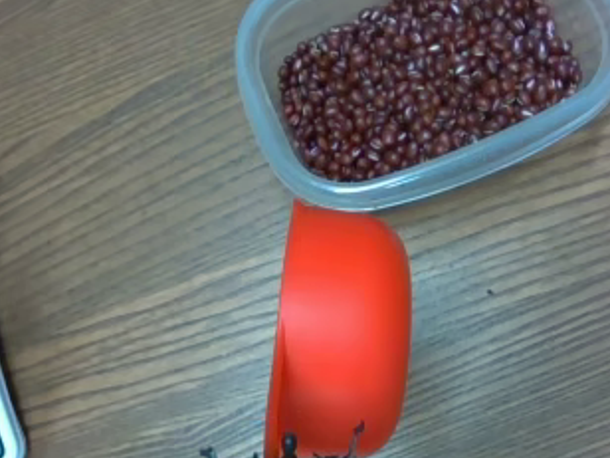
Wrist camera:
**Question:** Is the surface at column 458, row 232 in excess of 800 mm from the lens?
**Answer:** no

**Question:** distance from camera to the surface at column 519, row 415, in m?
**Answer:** 0.300

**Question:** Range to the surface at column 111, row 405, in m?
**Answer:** 0.331

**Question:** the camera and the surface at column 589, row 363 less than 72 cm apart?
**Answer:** yes

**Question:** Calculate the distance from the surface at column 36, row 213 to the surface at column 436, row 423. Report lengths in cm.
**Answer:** 24.8

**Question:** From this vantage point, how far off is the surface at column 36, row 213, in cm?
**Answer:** 36.7

